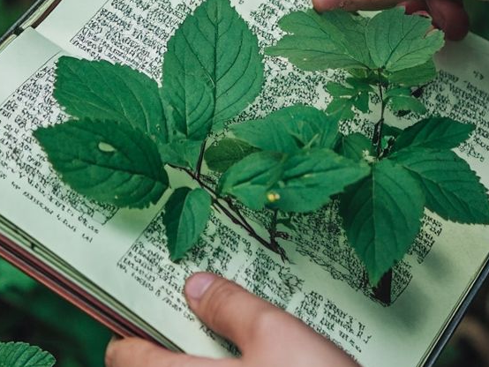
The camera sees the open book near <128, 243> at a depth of 38.7 centimetres.
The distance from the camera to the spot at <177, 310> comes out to 38.2 centimetres.
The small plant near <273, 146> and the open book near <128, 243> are 6.6 centimetres apart.
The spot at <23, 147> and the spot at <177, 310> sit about 8.5 centimetres from each other.
